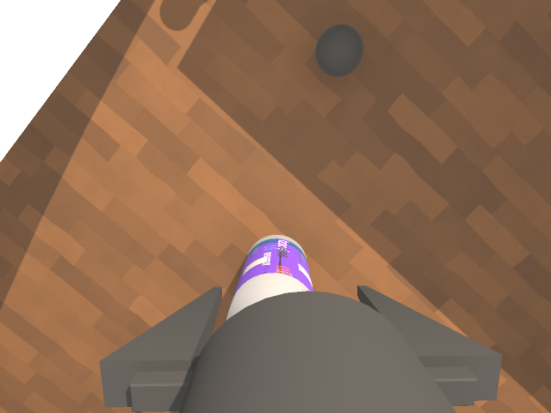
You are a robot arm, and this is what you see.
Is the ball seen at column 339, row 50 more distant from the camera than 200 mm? Yes.
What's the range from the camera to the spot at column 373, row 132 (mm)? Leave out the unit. 323
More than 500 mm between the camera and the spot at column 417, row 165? No.
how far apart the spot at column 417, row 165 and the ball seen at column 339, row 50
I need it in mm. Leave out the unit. 140
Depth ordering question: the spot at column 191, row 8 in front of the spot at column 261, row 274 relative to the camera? No.
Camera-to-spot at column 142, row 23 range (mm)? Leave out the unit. 310
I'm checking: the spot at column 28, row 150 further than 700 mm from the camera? No.
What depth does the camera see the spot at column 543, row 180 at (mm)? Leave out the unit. 327
